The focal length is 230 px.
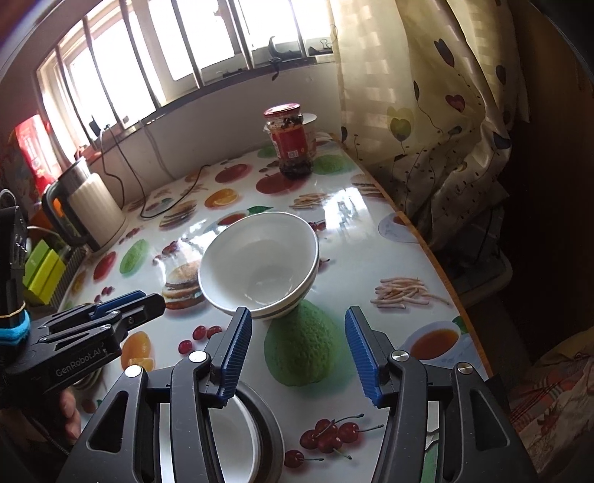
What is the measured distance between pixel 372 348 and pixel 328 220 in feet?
0.812

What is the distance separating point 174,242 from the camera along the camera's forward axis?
1.210 feet

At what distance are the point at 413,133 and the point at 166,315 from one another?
0.531m

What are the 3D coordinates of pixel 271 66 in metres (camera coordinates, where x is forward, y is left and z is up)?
(0.432, 0.065, 0.470)

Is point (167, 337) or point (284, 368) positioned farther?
point (167, 337)

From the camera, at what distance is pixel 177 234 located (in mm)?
383

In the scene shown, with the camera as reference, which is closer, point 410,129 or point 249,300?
point 249,300

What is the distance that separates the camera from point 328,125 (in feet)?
1.849

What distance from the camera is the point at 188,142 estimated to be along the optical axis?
0.539 m

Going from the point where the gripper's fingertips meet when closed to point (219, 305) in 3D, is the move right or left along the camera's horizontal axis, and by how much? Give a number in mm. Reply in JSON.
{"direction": "left", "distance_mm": 62}

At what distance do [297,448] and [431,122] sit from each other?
1.864 feet

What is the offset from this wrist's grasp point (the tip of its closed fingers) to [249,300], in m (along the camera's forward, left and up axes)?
(0.082, 0.046, -0.009)

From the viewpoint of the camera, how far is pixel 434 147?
38.3 centimetres

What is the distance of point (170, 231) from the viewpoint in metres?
0.398

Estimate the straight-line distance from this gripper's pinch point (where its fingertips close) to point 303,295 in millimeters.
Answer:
49

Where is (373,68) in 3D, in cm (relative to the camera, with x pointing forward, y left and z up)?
(32.7, -15.4, 36.9)

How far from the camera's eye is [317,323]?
0.217 m

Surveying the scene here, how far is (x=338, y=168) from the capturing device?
410 mm

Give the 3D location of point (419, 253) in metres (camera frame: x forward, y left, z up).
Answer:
(0.239, -0.143, -0.001)

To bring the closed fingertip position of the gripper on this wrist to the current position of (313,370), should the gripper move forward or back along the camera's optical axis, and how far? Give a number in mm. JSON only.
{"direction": "forward", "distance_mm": 56}

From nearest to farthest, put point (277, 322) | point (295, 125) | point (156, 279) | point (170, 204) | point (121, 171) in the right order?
point (277, 322)
point (156, 279)
point (295, 125)
point (170, 204)
point (121, 171)

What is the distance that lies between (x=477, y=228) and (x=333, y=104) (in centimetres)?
51.1

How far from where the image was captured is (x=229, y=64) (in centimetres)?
45.0

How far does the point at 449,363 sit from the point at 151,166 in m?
0.791

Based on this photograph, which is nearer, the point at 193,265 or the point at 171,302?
the point at 171,302

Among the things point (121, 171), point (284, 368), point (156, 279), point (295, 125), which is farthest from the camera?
point (121, 171)

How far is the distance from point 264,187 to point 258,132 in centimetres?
24.8
